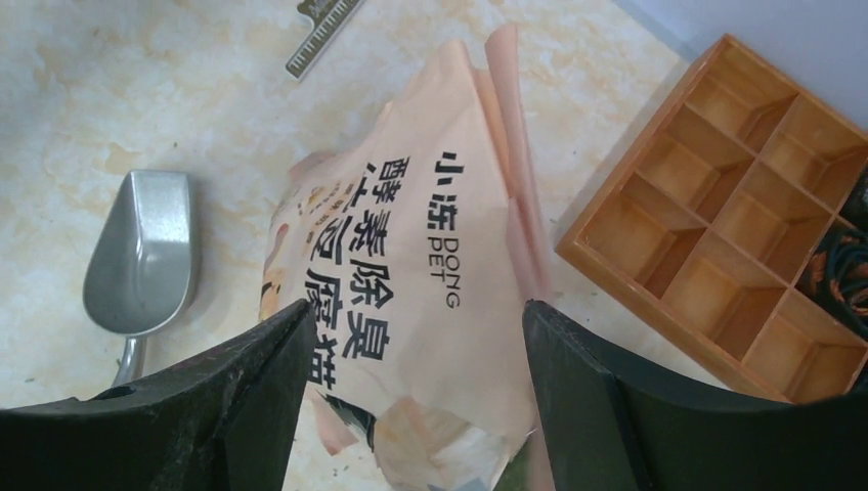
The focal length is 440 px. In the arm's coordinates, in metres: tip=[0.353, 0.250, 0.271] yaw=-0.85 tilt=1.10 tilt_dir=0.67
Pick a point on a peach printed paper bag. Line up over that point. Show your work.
Peach printed paper bag: pixel (407, 246)
Going straight down, the gripper lands at: (418, 315)
Error right in the picture ≈ -0.005 m
Error up in the picture ≈ 0.027 m
Picture right, in the arm's axes = (cos(yaw), sin(yaw)) = (cos(-0.85), sin(-0.85)) = (0.660, -0.751)
Picture up, in the arm's axes = (-sin(yaw), cos(yaw)) = (0.751, 0.660)
Move = error right × picture right + error up × picture up = -0.005 × (0.660, -0.751) + 0.027 × (0.751, 0.660) = (0.017, 0.022) m
Goal = tip + move = (0.353, 0.250) + (0.017, 0.022) = (0.370, 0.272) m
Length of the move = √(0.017² + 0.022²) = 0.028 m
Already lined up (within 0.02 m)? 0.028 ≥ 0.02, so no
